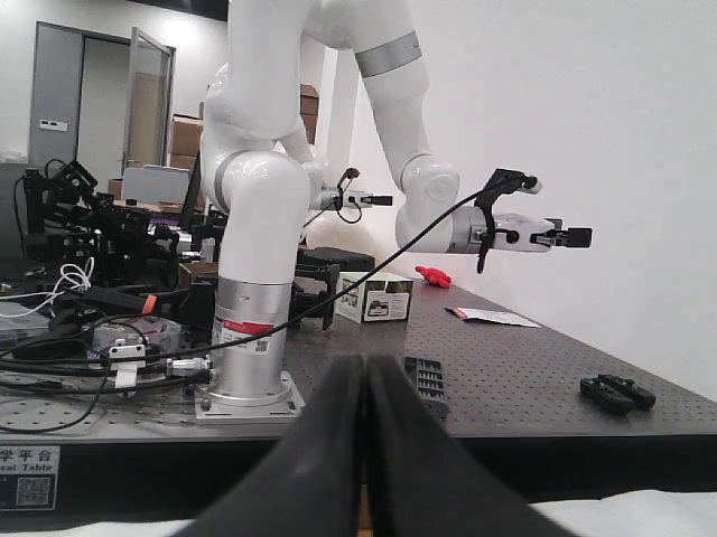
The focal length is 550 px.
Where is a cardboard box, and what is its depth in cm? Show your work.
Pixel: (187, 129)
Endpoints: (183, 154), (188, 118)
Span in the image = √((188 - 183)² + (154 - 118)²) = 36 px
True span ≈ 28.7 cm
Depth = focal length × true span / span in the image = 550 × 28.7 / 36 = 438.5 cm
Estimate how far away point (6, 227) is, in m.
1.30
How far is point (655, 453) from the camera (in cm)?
79.9
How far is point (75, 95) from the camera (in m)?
5.02
